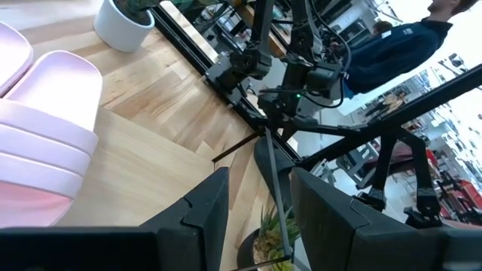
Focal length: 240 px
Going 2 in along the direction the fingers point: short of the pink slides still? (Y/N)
Y
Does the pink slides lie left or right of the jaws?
left
